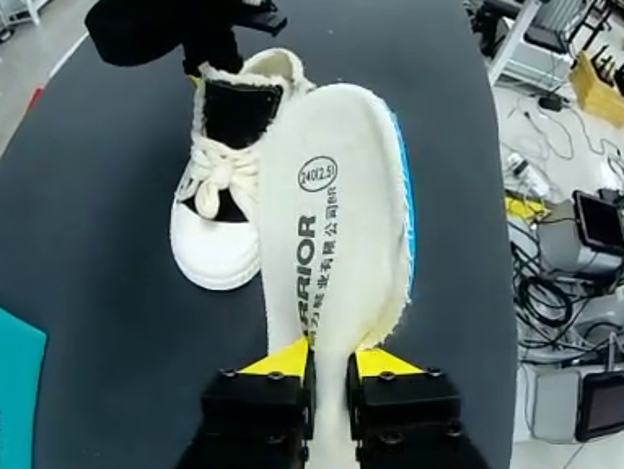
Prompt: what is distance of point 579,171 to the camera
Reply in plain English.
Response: It's 137.9 centimeters away.

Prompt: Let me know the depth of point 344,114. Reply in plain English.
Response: About 11.3 centimeters from the camera.

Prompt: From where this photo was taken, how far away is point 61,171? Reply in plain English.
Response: Point 61,171 sits about 33.9 centimeters away.

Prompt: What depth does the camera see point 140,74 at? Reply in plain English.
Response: Looks like 40.6 centimeters.

